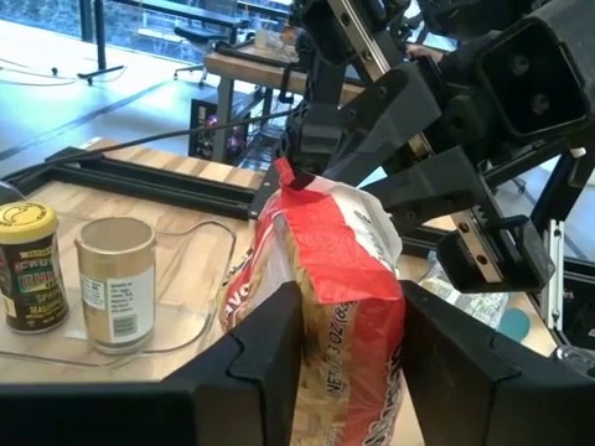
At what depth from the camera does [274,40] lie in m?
2.223

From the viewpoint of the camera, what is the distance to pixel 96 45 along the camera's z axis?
4.611 m

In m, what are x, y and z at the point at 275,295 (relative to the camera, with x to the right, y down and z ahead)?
(-0.005, 0.017, 0.095)

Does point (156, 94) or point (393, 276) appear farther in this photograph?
point (156, 94)

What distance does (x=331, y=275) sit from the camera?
0.290 feet

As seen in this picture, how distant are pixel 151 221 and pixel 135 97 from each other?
3.746m

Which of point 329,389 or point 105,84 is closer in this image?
point 329,389

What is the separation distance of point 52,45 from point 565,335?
17.818ft

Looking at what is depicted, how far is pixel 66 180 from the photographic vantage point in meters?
0.614

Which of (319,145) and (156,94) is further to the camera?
(156,94)

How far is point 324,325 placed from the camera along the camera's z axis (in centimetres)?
8.4

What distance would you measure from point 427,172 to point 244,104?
246.6 centimetres

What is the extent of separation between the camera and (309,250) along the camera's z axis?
0.096 m

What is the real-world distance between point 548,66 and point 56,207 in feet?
1.914

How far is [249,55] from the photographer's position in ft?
6.215

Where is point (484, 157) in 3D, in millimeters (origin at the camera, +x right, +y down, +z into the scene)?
(92, -32, 192)

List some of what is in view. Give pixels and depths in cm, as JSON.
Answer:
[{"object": "red-and-white snack bag", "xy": [332, 279], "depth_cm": 8.7}]

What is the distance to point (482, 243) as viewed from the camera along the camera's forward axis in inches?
7.89
